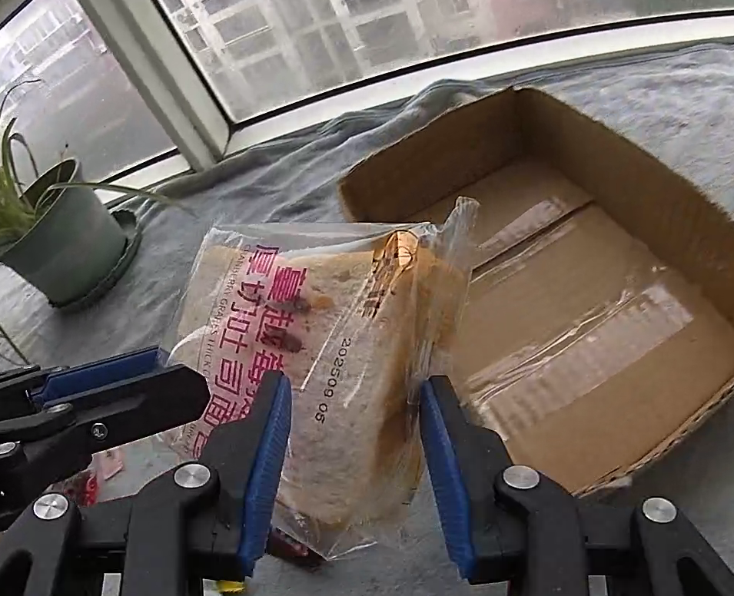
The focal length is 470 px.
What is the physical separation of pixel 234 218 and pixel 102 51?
0.27 meters

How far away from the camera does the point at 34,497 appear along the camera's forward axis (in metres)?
0.10

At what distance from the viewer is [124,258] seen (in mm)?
458

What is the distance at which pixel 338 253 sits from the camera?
11.8cm

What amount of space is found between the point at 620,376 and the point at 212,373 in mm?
205

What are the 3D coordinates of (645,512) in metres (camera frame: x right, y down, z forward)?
(0.049, 0.039, 0.067)

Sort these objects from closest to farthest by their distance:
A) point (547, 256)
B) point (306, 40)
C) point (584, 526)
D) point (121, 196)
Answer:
point (584, 526) < point (547, 256) < point (306, 40) < point (121, 196)

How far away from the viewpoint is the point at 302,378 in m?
0.12

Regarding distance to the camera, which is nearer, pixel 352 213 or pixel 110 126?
pixel 352 213

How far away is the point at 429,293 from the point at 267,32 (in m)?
0.44

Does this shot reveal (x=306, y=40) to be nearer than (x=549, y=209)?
No

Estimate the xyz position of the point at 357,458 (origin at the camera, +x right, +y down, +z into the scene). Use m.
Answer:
(-0.002, 0.041, 0.116)

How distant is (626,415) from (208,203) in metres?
0.44

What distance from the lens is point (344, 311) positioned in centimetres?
11.6

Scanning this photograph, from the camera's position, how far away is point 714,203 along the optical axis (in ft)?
0.65

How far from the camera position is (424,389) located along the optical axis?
0.377 ft

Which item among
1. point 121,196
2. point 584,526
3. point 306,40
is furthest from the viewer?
point 121,196

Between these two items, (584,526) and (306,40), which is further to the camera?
(306,40)

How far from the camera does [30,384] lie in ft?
0.49

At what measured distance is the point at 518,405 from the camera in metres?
0.24

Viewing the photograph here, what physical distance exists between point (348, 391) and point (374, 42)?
0.43 m

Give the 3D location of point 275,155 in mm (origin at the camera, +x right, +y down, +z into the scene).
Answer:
(-98, -153, 486)

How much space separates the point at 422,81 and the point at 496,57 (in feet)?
0.28
